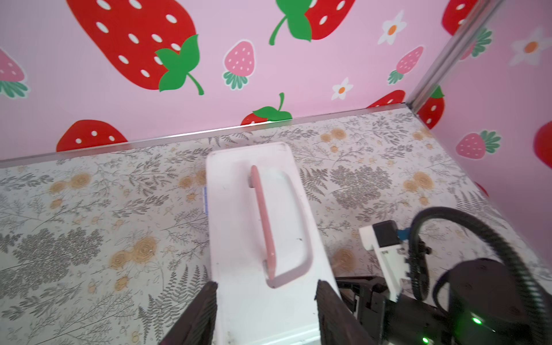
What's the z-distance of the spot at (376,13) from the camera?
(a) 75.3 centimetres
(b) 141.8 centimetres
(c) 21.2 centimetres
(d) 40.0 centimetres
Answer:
d
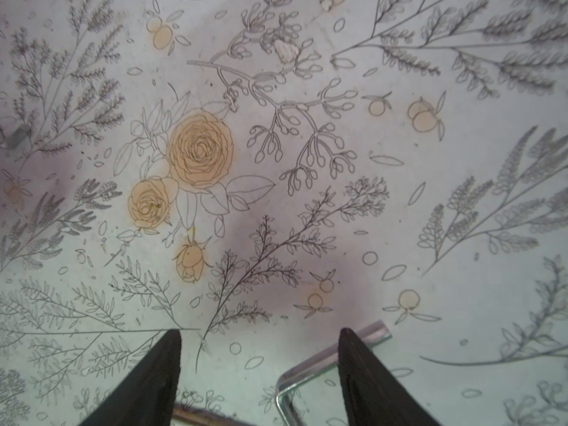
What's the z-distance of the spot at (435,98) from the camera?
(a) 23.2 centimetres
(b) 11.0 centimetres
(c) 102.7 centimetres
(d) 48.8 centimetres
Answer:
b
